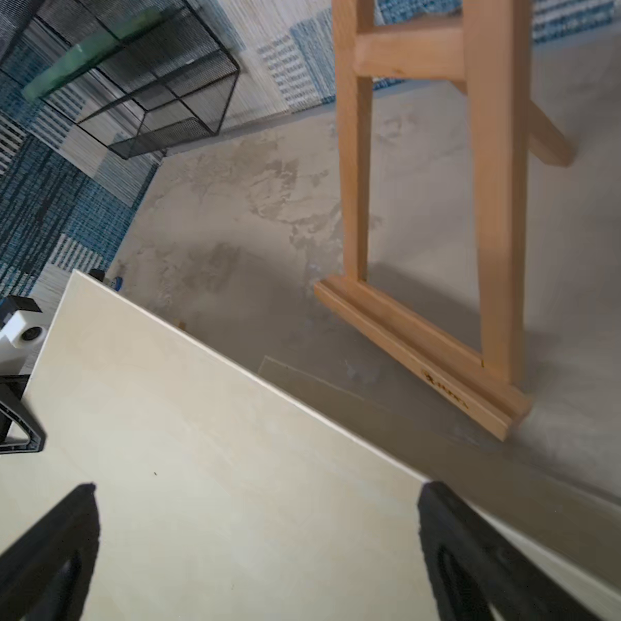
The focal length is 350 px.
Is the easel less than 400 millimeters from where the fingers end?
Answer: yes
